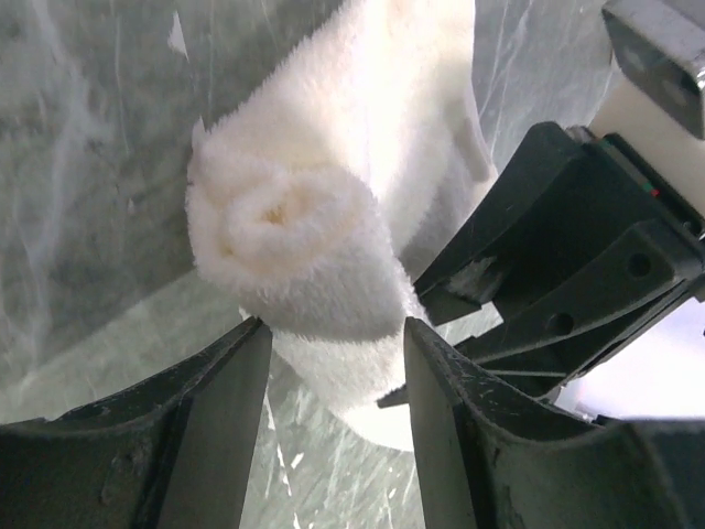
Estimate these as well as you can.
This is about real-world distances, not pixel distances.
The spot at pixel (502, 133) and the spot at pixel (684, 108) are 7.0 inches apart.
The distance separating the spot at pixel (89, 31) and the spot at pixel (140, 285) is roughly 2.8 inches.
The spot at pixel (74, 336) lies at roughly 5.5 inches from the camera.
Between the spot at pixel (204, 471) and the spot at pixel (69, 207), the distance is 3.3 inches.
